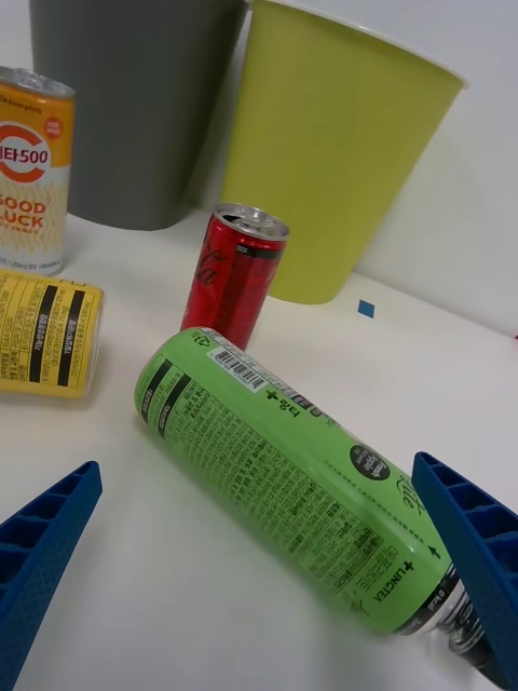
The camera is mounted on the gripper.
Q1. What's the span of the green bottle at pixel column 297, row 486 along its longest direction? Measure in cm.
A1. 18.5

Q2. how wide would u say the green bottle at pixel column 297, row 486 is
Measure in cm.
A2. 6.8

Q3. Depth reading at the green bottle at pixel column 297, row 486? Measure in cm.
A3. 18.0

